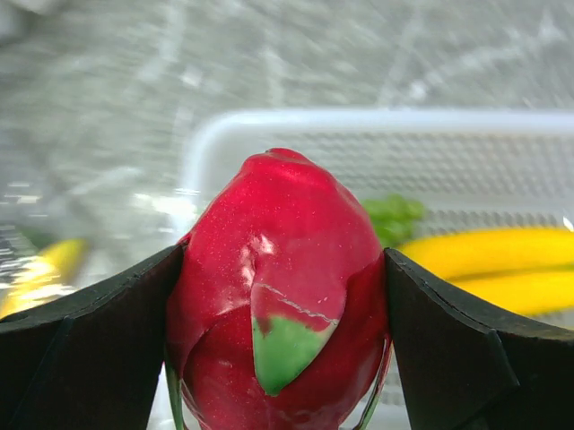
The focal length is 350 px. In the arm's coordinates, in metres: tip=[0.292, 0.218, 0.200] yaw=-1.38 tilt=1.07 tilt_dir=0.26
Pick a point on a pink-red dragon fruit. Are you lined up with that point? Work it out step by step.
Pink-red dragon fruit: pixel (283, 287)
Where the gripper would land if it went straight down: (281, 256)
Error right in the image ≈ 0.009 m
Error up in the image ≈ -0.012 m
Image right, in the arm's axes = (cos(yaw), sin(yaw)) = (cos(-1.38), sin(-1.38)) = (0.190, -0.982)
Image up, in the arm's axes = (-sin(yaw), cos(yaw)) = (0.982, 0.190)
Move = error right × image right + error up × image up = 0.009 × (0.190, -0.982) + (-0.012) × (0.982, 0.190) = (-0.010, -0.011) m
New position = tip + move = (0.292, 0.218) + (-0.010, -0.011) = (0.282, 0.207) m
Length of the move = √((-0.010)² + (-0.011)²) = 0.015 m
Lined up (within 0.02 m)? 0.015 < 0.02, so yes
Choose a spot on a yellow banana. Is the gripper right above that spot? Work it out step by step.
Yellow banana: pixel (489, 265)
Where the gripper would land if it went straight down: (281, 256)
Error right in the image ≈ 0.139 m
Error up in the image ≈ 0.003 m
Image right, in the arm's axes = (cos(yaw), sin(yaw)) = (cos(-1.38), sin(-1.38)) = (0.190, -0.982)
Image up, in the arm's axes = (-sin(yaw), cos(yaw)) = (0.982, 0.190)
Move = error right × image right + error up × image up = 0.139 × (0.190, -0.982) + 0.003 × (0.982, 0.190) = (0.029, -0.136) m
New position = tip + move = (0.292, 0.218) + (0.029, -0.136) = (0.321, 0.082) m
Length of the move = √(0.029² + (-0.136)²) = 0.139 m
Lined up (within 0.02 m)? 0.139 ≥ 0.02, so no
